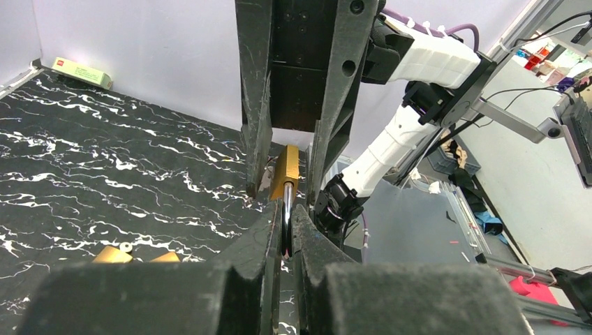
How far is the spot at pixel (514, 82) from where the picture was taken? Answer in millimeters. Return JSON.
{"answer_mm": 2615}

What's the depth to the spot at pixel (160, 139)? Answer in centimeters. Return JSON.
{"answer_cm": 72.0}

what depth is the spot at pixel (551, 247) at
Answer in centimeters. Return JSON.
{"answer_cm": 207.0}

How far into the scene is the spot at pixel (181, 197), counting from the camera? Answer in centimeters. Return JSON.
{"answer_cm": 62.8}

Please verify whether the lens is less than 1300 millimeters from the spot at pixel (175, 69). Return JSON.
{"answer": true}

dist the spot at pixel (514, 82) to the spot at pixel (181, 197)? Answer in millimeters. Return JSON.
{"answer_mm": 3076}

